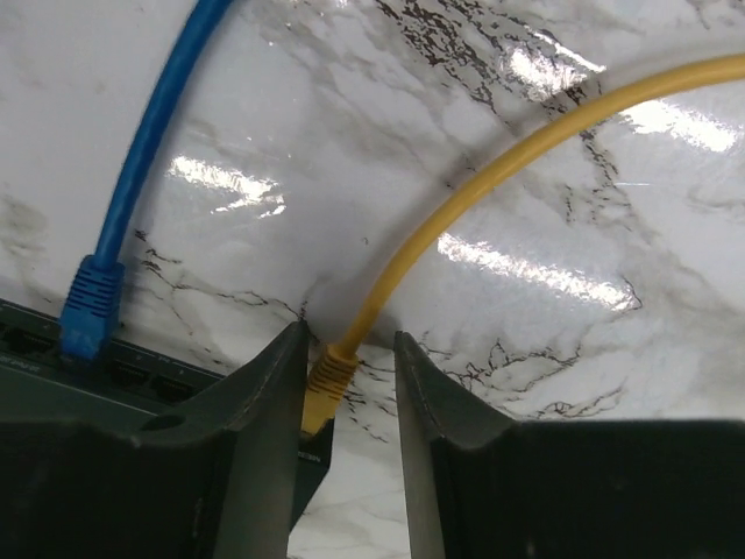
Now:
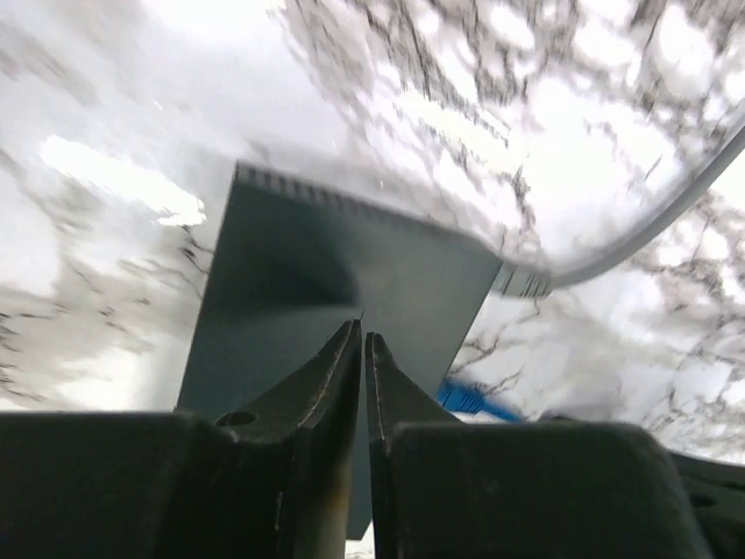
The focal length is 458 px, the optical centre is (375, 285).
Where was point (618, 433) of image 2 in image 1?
on the gripper
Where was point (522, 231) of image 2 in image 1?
[598, 189]
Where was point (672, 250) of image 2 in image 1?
out of view
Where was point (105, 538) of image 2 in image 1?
on the gripper
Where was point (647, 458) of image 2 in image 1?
on the gripper
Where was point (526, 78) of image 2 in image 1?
out of view
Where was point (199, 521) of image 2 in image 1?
on the gripper
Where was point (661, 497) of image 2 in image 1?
on the gripper
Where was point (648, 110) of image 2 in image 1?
out of view
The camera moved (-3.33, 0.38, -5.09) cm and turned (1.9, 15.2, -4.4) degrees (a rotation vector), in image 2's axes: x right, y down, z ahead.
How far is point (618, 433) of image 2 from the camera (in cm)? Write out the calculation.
Same point in image 1: it moves with the camera, so can't triangulate
Depth ≈ 3.3 cm
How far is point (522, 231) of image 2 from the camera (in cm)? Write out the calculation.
Same point in image 1: (598, 189)
Lens distortion: small
Without the rotation = (598, 189) rotated by (-1.9, -15.2, 4.4) degrees = (467, 224)
Disparity in x = 467 - 522 = -55 px
Pixels from centre = 467 - 375 = 92 px
Depth = (focal length × move right - pixels from centre × move ahead) / disparity = (458 × (-3.33) - 92 × (-5.09)) / (-55) = (-1525.14 - (-468.28)) / (-55) = -1056.86 / (-55) = 19.2 cm
